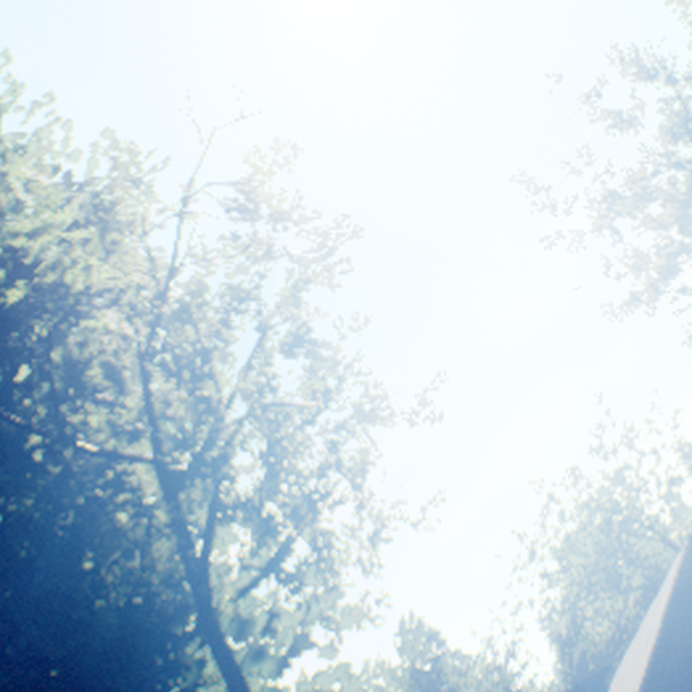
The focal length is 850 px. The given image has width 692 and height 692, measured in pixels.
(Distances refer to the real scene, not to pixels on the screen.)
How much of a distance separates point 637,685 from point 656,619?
11.0 ft

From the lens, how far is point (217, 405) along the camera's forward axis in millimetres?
17799

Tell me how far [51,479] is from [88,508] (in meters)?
2.28

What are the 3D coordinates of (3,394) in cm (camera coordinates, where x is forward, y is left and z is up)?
(2520, 886, -98)

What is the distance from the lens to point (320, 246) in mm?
20302

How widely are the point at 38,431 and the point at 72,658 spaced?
8006 mm

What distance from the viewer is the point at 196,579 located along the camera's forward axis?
17.8 meters

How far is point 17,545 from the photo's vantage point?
615 inches

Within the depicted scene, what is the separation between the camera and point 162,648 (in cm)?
2292

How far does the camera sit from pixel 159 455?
56.6 ft

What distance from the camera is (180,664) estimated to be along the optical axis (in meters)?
21.3

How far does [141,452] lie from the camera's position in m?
17.9

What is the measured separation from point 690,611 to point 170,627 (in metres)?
21.1

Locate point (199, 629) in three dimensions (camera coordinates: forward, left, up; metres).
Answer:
(22.92, 3.26, -6.63)

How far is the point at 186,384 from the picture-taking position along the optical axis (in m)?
17.4

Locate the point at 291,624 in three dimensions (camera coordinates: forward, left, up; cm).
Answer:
(2403, 111, -698)
